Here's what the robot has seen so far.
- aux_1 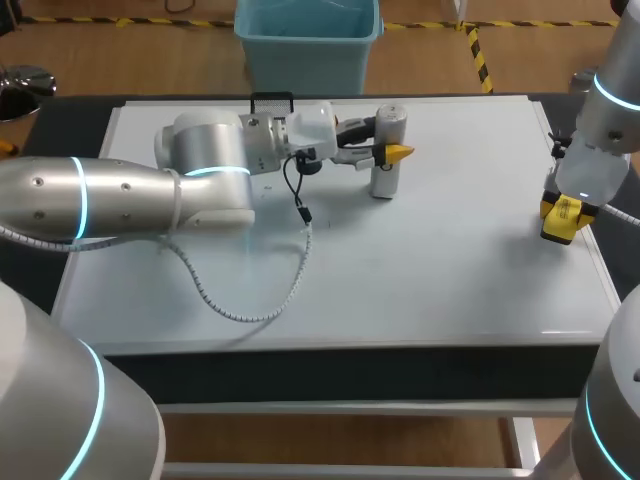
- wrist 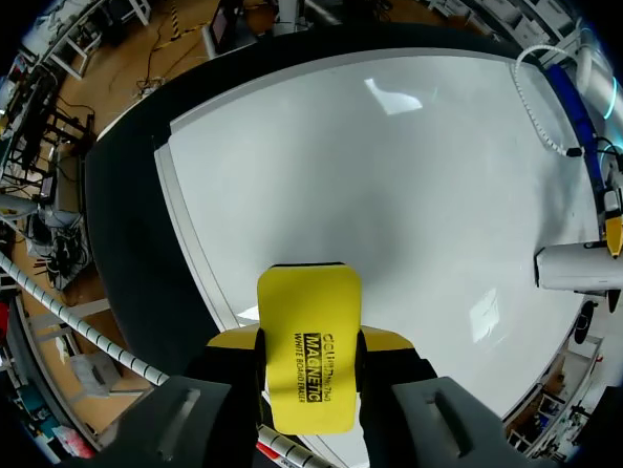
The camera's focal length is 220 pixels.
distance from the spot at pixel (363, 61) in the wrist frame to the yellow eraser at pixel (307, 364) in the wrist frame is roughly two hundred fifty-seven millimetres
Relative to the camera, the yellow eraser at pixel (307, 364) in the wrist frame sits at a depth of ninety-one millimetres.
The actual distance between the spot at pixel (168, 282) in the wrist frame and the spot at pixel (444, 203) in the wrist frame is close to two hundred forty-seven millimetres.
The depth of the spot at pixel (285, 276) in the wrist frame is ninety-six millimetres.
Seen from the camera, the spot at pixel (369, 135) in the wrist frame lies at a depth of one hundred sixty-seven millimetres.
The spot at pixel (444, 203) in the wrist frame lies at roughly one hundred sixty-eight millimetres from the camera.
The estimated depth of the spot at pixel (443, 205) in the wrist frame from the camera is one hundred sixty-eight millimetres.
